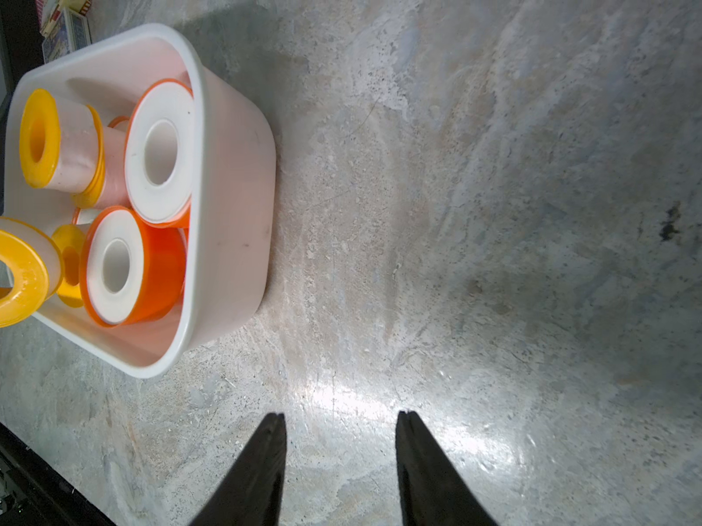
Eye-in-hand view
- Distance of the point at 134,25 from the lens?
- The camera is 23.8 cm from the point at 134,25.
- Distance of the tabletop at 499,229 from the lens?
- The camera is 13.1 cm from the tabletop at 499,229.
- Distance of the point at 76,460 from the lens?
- The camera is 31.8 cm from the point at 76,460.
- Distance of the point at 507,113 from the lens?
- The camera is 12.8 cm from the point at 507,113.
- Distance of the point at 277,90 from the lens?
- The camera is 17.8 cm from the point at 277,90.
